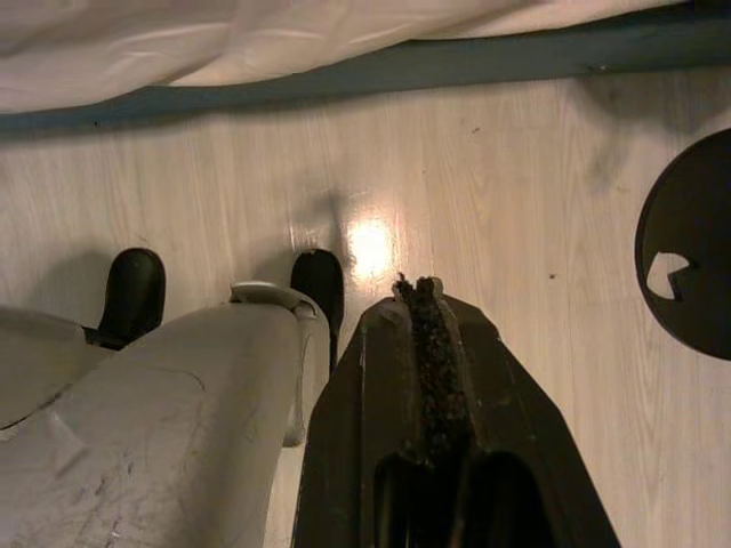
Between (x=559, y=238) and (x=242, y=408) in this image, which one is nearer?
(x=242, y=408)

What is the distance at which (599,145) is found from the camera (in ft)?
2.058

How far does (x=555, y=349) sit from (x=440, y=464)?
2.210ft

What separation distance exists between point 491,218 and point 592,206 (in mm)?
142

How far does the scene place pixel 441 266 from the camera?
648 millimetres

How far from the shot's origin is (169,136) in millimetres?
600

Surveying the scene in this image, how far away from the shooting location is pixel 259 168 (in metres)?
0.606

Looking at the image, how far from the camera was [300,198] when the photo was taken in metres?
0.619

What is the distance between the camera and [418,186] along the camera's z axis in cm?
62.1

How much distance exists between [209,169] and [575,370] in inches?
23.15

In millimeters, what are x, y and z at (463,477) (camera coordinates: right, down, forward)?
(13, 28, 62)

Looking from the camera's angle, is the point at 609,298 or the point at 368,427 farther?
the point at 609,298

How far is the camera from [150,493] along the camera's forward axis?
0.102 metres

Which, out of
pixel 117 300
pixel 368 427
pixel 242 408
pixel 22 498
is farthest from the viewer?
pixel 117 300

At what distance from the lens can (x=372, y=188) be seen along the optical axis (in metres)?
0.618

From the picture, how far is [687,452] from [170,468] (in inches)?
33.12

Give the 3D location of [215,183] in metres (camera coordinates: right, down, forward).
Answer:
(-0.195, -0.115, 0.607)

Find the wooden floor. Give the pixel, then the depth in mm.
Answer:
(514, 227), 643 mm
